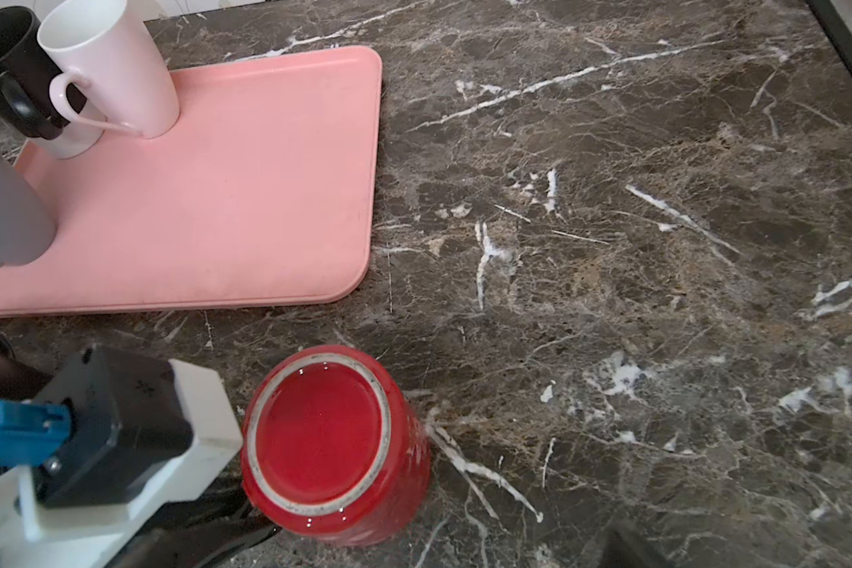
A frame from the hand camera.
A vertical line starts at the photo's centre and slides sideways. To cross the pink tray at 221,214 before reaching a side edge, which way should it slide, right or left? left
Suppose the planner flips the frame vertically. Which side, left or right, holds the pink tray at 221,214? left
